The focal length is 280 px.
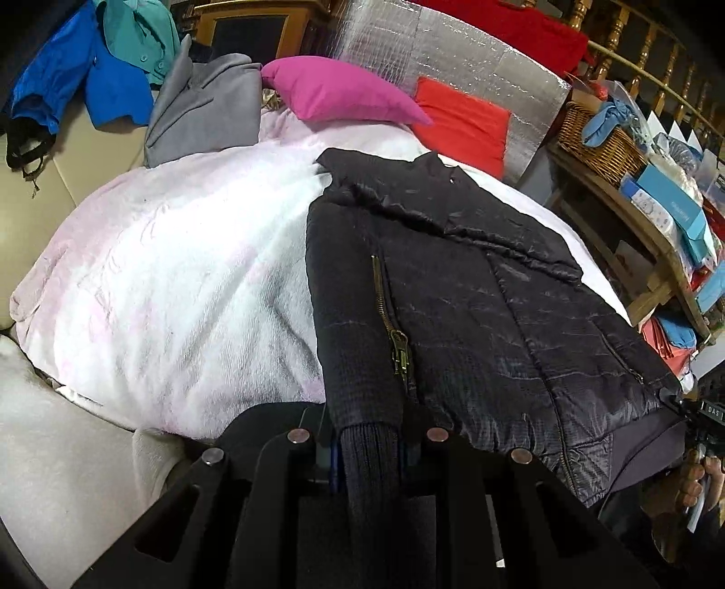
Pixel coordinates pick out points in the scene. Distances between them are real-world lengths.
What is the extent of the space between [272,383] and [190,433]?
0.086 metres

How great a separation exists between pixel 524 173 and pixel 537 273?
106.3 cm

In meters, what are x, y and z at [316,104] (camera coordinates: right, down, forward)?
(-0.090, -0.411, 0.438)

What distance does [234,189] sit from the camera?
13.78 inches

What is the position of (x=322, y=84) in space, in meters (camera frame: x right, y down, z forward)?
(-0.082, -0.463, 0.426)

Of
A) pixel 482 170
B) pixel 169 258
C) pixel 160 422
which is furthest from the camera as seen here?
pixel 482 170

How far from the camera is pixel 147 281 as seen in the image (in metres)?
0.230

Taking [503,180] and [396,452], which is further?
[503,180]

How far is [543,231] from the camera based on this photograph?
1.260 ft

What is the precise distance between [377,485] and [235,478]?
3.9 cm

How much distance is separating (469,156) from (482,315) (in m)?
0.836

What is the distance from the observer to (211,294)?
0.799 feet

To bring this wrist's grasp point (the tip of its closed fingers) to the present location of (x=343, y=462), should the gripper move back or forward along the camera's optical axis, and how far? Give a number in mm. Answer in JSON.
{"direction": "back", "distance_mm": 62}

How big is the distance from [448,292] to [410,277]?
39 millimetres

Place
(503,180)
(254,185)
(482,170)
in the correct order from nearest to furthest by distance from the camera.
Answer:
1. (254,185)
2. (482,170)
3. (503,180)

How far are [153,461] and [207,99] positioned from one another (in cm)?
66.0

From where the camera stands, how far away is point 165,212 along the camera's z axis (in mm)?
291

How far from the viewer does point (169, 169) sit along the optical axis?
365 mm

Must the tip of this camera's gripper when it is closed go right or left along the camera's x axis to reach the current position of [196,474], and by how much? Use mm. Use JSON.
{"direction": "left", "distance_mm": 43}

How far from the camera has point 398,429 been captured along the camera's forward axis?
0.075m

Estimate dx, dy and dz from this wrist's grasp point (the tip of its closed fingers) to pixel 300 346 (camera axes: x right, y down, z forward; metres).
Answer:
(-0.052, -0.005, 0.102)

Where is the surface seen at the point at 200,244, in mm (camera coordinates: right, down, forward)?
(-184, -77, 273)

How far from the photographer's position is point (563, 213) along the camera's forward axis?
3.440 feet

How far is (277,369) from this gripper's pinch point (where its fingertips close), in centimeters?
11.0

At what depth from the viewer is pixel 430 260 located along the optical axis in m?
0.271

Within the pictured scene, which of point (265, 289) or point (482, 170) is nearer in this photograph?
point (265, 289)

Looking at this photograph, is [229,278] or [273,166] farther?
[273,166]
